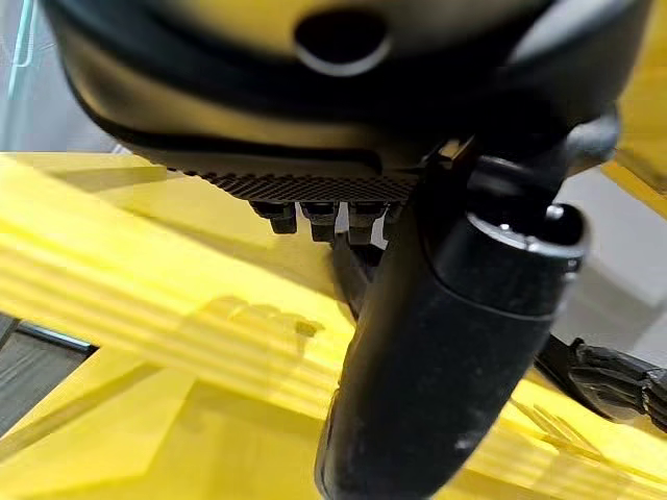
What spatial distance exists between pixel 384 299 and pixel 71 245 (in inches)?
5.85

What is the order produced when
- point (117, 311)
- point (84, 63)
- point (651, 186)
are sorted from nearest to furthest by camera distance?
point (84, 63) → point (117, 311) → point (651, 186)

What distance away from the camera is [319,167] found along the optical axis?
0.071 meters

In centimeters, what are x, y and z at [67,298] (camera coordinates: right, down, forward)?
(-11.9, 1.5, 13.3)

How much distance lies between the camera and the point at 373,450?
0.087 m

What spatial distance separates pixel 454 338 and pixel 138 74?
7.6 centimetres

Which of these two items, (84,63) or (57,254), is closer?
(84,63)

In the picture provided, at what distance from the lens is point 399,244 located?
78mm

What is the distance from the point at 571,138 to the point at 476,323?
1.61 inches

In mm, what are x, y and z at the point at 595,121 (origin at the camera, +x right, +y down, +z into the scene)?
(48, -28, 62)

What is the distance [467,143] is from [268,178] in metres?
0.048

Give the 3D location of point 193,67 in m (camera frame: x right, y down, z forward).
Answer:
(-0.024, -0.030, 0.048)

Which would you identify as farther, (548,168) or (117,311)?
(117,311)

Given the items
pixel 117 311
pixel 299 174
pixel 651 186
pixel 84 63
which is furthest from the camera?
pixel 651 186

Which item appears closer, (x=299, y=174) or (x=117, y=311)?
(x=299, y=174)

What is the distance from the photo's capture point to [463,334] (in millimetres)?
69

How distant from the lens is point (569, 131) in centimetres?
6.1

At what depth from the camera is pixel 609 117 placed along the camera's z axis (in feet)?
0.207

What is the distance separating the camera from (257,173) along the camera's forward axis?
0.245 feet

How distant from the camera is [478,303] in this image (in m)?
0.065

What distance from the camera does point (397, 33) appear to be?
0.135 ft

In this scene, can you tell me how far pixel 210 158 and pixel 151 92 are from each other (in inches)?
0.65

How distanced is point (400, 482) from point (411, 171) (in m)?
0.089
